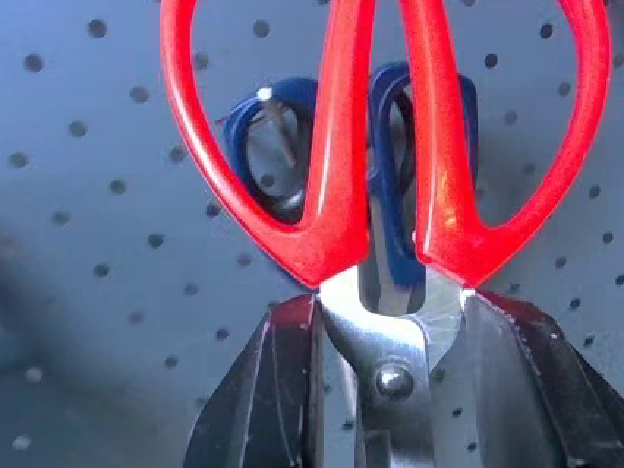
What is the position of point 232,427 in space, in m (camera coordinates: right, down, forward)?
(-0.010, 0.024, 0.070)

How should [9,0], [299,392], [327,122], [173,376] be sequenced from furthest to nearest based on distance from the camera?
1. [173,376]
2. [9,0]
3. [327,122]
4. [299,392]

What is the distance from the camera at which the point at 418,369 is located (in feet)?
0.320

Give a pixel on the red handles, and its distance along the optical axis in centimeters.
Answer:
[347,85], 9.8 centimeters

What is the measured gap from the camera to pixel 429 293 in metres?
0.098

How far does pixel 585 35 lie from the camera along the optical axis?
4.09 inches

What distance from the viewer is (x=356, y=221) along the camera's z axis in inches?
3.83

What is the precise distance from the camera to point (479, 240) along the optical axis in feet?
0.322

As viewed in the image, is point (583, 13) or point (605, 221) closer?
point (583, 13)

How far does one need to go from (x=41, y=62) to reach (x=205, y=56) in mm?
55

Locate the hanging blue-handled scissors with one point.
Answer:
(391, 157)

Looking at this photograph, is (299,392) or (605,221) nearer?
(299,392)

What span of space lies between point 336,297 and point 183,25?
5.5cm

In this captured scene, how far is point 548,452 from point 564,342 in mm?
19

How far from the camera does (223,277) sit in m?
0.236

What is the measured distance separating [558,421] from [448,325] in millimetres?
33

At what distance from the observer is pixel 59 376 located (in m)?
0.238

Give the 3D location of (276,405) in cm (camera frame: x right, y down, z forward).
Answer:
(-0.4, 2.1, 7.1)

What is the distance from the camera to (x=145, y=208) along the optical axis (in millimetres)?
223
